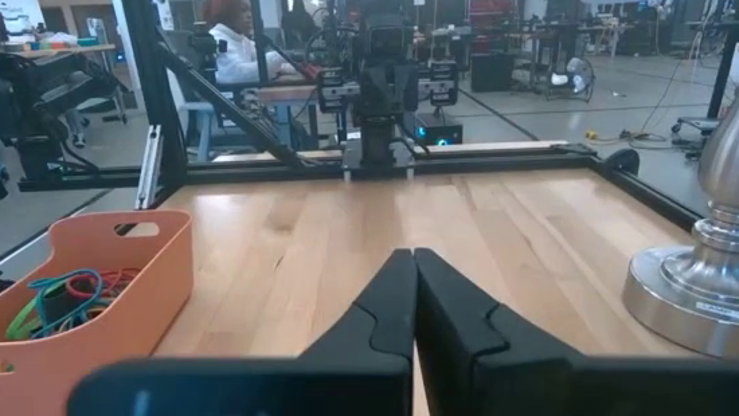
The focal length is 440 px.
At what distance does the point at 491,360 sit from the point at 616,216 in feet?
1.965

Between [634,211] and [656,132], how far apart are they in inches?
135.19

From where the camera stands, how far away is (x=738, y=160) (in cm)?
31.9

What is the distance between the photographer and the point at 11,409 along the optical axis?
286mm

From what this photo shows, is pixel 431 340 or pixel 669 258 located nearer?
pixel 431 340

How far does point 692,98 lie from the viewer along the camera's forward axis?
3743 mm

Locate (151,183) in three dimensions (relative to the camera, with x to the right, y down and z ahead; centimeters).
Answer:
(-34.5, -3.9, 68.8)

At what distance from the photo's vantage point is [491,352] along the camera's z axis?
6.2 cm

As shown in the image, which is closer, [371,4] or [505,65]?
[371,4]

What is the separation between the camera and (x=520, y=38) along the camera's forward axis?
4.148m

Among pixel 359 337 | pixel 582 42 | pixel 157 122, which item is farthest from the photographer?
pixel 582 42

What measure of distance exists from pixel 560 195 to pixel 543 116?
343.6cm

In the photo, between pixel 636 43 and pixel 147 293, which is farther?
pixel 636 43

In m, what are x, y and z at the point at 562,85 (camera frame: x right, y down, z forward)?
(1.845, -1.177, 4.190)

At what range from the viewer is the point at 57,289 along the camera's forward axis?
1.172 ft

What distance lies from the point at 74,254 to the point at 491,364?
1.598 ft

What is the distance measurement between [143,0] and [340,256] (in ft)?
1.649

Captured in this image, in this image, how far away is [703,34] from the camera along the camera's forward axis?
3950 mm

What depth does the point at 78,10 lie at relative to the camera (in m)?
3.898

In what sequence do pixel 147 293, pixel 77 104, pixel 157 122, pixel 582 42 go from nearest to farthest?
pixel 147 293
pixel 157 122
pixel 77 104
pixel 582 42

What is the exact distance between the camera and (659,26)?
413.0 centimetres

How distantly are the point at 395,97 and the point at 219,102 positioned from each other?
317 mm

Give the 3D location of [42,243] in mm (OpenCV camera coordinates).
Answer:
(-1852, 201, 2446)
